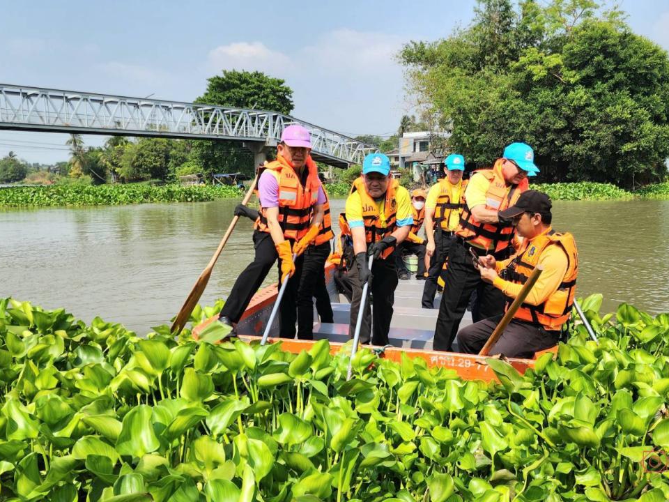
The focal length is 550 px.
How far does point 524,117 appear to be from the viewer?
1208 inches

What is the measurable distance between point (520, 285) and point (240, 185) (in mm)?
43874

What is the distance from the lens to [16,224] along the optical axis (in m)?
18.9

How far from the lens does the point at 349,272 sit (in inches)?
181

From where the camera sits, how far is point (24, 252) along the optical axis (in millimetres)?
12095

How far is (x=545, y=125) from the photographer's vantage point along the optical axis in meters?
30.1

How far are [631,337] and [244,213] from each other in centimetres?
289

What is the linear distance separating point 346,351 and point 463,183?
3431mm

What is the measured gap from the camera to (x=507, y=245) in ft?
13.4

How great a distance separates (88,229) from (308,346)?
16.0 metres

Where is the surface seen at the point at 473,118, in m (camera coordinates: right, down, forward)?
(8.32, -7.94, 32.57)

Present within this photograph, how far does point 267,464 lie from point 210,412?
42 centimetres

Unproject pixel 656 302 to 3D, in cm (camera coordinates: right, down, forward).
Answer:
(407, 65, 681)

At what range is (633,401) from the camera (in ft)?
7.80

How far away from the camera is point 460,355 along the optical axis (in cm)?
313

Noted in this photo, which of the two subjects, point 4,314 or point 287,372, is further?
point 4,314

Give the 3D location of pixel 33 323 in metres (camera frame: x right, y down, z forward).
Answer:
(-1.92, 0.46, 3.56)

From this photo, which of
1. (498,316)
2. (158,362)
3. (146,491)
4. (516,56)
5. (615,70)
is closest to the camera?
(146,491)

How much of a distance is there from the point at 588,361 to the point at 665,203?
26527 millimetres

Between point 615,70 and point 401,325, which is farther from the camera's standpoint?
point 615,70

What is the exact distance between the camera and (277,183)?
4034 mm

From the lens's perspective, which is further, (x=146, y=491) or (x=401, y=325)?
(x=401, y=325)

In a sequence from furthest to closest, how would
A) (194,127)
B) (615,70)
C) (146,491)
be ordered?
(194,127)
(615,70)
(146,491)
